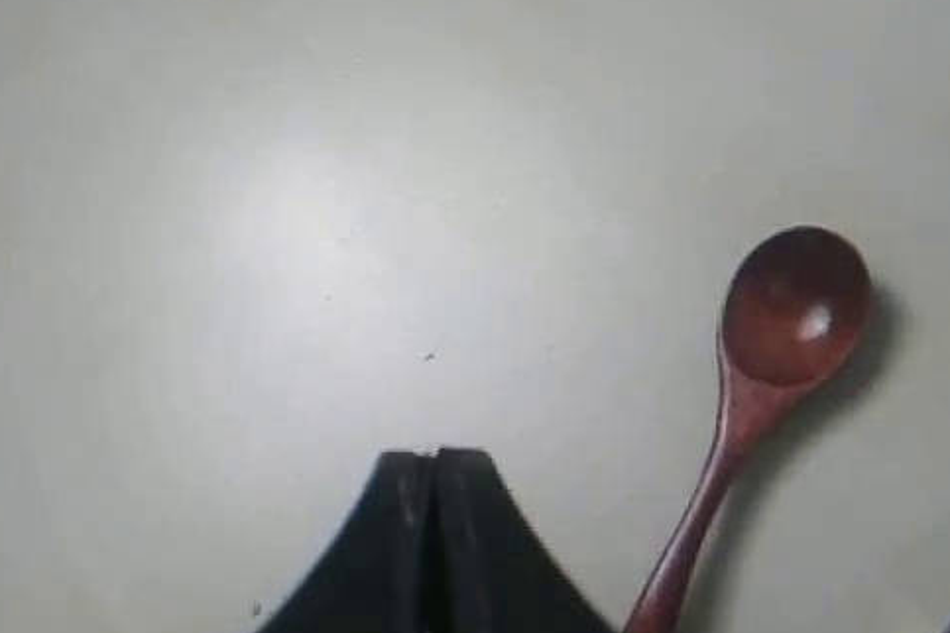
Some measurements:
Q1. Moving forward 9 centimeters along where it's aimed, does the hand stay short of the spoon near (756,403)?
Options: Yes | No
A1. Yes

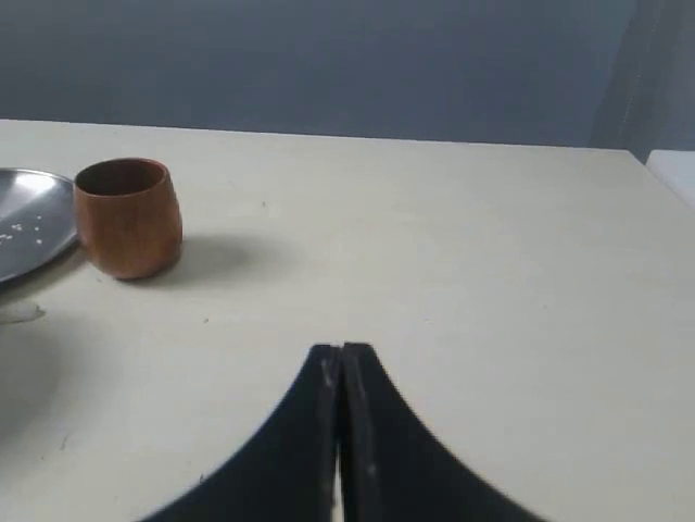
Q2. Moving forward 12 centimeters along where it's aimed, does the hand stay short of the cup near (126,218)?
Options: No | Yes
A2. Yes

